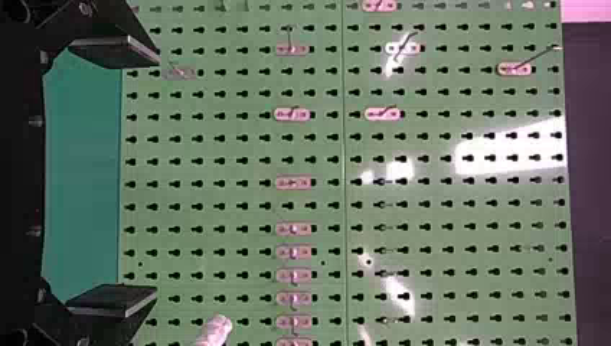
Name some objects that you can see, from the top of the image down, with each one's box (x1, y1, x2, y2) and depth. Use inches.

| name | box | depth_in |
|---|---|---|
| green metal pegboard | [120, 0, 576, 346] | 27.0 |
| pink pegboard hook | [277, 25, 310, 56] | 27.5 |
| pink pegboard hook | [163, 61, 196, 81] | 27.4 |
| pink pegboard hook | [497, 62, 533, 76] | 27.3 |
| pink pegboard hook | [365, 105, 401, 121] | 27.1 |
| pink pegboard hook | [274, 107, 311, 123] | 27.1 |
| pink pegboard hook | [275, 176, 313, 190] | 26.9 |
| pink pegboard hook | [277, 222, 311, 236] | 26.7 |
| pink pegboard hook | [277, 244, 313, 260] | 26.6 |
| pink pegboard hook | [277, 268, 313, 285] | 26.5 |
| pink pegboard hook | [277, 291, 313, 311] | 26.4 |
| pink pegboard hook | [275, 314, 314, 336] | 26.4 |

